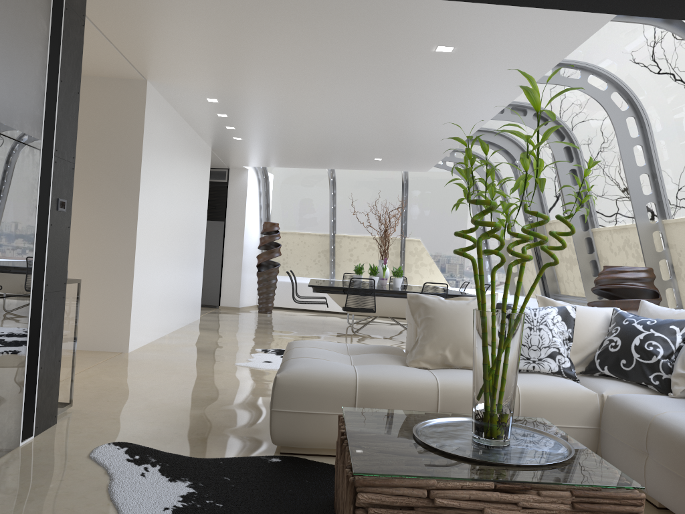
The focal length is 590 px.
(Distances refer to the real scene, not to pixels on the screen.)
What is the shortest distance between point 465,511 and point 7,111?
2.67m

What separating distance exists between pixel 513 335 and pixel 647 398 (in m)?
1.34

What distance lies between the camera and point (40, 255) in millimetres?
3276

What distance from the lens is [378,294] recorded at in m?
8.48

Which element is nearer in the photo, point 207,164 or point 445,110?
point 445,110

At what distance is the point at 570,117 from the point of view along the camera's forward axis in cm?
724

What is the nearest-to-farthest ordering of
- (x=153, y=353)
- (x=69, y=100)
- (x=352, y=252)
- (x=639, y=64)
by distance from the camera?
(x=69, y=100) < (x=639, y=64) < (x=153, y=353) < (x=352, y=252)

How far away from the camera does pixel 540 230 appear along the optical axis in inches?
354

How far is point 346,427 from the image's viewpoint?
241 centimetres

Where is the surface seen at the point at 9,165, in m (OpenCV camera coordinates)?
(-1.62, -0.44, 2.89)

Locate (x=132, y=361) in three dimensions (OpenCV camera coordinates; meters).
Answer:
(-2.06, 1.02, 5.83)

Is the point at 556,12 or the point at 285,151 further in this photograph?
the point at 285,151

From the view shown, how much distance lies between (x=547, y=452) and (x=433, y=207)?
10.4 meters

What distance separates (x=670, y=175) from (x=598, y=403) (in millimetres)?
3414

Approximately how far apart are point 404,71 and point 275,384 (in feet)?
11.3

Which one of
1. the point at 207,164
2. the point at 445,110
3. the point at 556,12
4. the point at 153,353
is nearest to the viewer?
the point at 556,12

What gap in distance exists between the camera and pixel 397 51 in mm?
4989

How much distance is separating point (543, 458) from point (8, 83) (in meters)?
2.88

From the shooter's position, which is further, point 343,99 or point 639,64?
point 343,99

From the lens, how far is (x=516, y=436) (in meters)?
2.44

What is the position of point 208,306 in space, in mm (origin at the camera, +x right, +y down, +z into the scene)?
(-2794, 1024, 12358)

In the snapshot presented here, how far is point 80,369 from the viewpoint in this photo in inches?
208

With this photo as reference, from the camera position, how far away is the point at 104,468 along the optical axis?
115 inches
